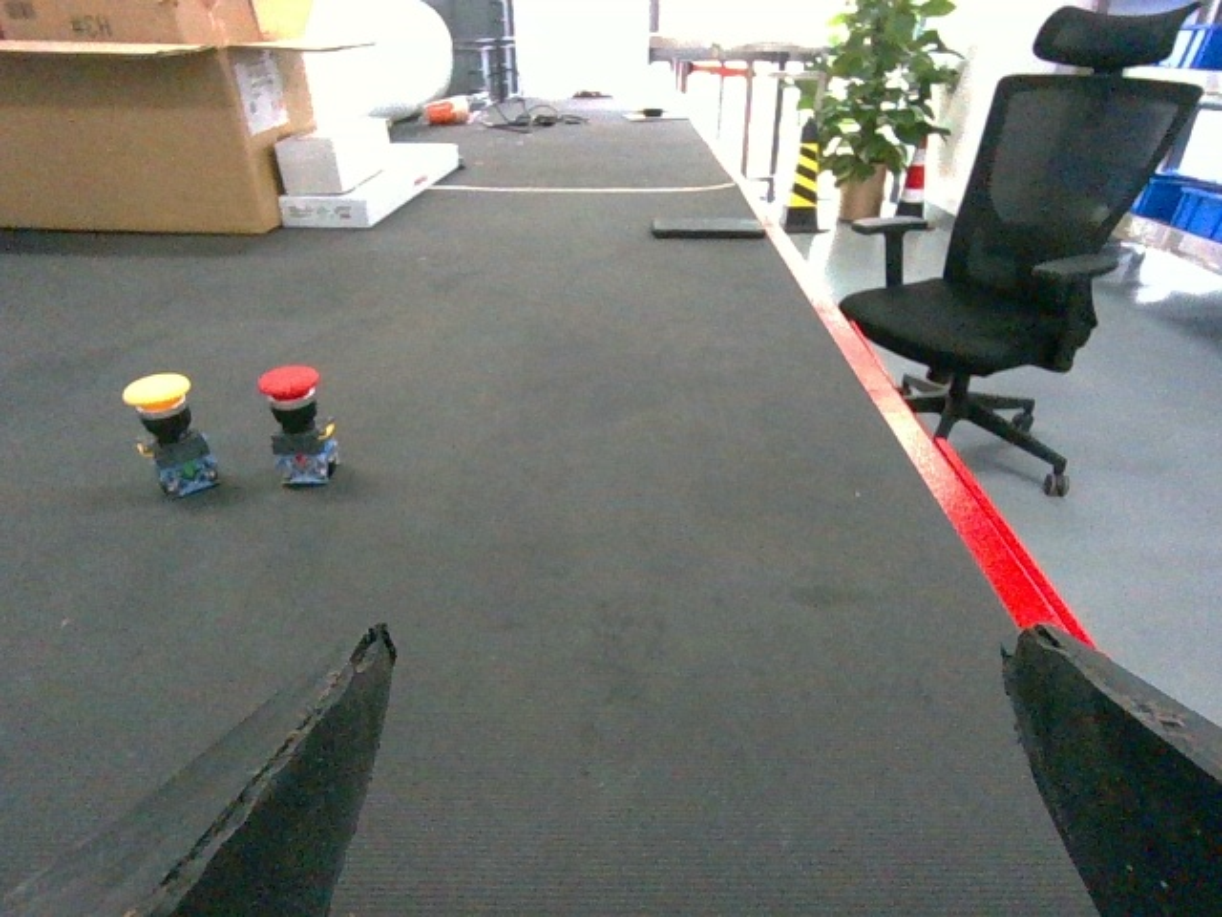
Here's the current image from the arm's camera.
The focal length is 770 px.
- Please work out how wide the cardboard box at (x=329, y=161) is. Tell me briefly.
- From the image, the width of the cardboard box at (x=329, y=161) is estimated at 3.8 in.
